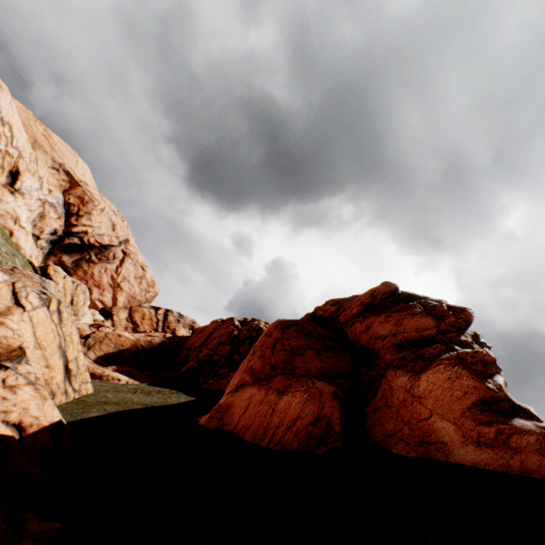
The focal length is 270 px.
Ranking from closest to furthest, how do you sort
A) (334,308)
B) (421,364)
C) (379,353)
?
(421,364), (379,353), (334,308)

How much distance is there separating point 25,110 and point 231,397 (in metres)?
66.1

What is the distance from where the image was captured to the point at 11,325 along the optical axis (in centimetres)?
1245

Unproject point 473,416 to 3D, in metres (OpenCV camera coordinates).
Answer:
(4.87, 3.51, 6.62)

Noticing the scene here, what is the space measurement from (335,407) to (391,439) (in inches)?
79.4

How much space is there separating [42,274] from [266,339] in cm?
4026

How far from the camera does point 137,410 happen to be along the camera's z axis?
1580 centimetres

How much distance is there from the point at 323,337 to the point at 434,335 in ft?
15.9

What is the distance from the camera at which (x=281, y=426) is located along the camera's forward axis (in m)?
10.0

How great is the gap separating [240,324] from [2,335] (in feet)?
85.4

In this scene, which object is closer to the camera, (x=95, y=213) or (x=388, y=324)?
(x=388, y=324)

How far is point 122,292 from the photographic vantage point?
185 feet

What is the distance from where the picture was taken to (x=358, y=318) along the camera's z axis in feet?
41.0

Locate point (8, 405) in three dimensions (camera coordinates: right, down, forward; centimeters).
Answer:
(-1036, 524, 1071)

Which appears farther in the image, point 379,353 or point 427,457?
point 379,353

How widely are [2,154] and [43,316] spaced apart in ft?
106

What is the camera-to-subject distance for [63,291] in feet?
127

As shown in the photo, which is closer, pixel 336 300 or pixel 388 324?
pixel 388 324

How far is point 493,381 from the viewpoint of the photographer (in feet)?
23.9

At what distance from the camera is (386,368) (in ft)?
34.1

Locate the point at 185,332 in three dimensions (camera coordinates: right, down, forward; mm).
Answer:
(-19409, 13350, 60594)

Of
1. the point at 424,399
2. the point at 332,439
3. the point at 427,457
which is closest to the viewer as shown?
the point at 427,457

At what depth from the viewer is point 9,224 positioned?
121 feet
